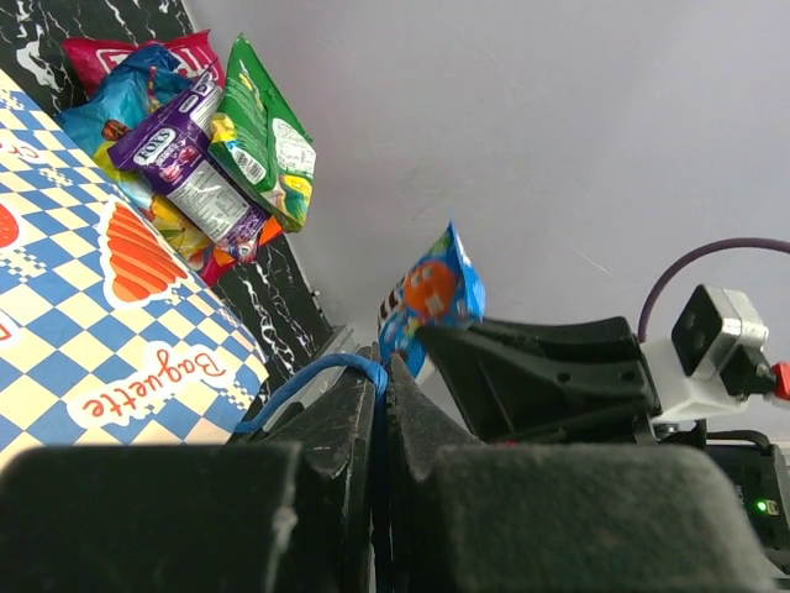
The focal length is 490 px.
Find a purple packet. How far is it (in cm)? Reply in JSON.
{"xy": [166, 147], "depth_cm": 40.9}
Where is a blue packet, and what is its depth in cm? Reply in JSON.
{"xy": [442, 290], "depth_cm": 23.6}
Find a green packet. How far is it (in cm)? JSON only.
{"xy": [262, 147], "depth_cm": 44.9}
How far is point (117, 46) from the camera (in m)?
0.45
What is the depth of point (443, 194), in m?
0.64
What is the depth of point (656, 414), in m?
0.25
